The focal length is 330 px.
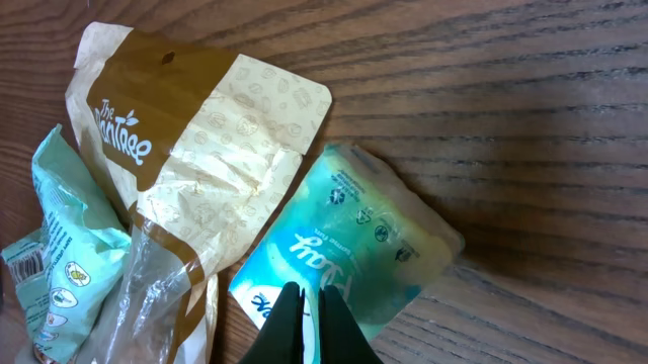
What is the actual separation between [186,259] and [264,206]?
0.125ft

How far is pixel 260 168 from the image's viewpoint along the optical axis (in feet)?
0.39

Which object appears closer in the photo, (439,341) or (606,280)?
(606,280)

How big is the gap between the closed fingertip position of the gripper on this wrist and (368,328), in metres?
0.02

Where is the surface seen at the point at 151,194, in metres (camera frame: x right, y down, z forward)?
(-0.062, 0.005, 0.120)

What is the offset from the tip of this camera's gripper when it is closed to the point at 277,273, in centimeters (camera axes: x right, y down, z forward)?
(-1.5, -0.3, 1.7)

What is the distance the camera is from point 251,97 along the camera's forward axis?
125 mm

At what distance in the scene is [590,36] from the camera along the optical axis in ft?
0.29

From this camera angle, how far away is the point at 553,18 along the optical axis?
0.09 metres

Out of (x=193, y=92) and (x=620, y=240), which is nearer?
(x=620, y=240)

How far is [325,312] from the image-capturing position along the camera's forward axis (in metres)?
0.08

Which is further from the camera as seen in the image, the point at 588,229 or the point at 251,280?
the point at 251,280

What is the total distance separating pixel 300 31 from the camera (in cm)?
13.1

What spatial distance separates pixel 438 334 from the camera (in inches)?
4.56

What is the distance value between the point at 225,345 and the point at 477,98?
16.6 centimetres

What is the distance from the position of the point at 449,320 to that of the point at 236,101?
0.11m

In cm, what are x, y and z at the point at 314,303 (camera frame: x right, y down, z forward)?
(-0.2, 4.0, 10.5)

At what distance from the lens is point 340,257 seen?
0.10 meters

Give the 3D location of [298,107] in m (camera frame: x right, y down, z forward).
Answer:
(-0.009, -0.027, 0.124)

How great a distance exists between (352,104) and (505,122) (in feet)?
0.17

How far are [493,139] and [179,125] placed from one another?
109 millimetres

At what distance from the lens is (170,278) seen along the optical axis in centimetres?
13.1

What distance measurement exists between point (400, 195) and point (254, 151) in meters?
0.05

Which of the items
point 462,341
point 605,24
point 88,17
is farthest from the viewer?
point 88,17

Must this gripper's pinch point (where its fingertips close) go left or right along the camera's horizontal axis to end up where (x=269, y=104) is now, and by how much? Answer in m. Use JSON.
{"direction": "left", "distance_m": 0.019}

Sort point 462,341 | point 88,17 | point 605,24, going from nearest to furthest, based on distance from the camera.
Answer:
point 605,24, point 462,341, point 88,17

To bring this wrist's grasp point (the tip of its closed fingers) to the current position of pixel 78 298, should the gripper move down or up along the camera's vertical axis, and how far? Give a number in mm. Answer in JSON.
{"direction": "down", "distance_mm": 21}
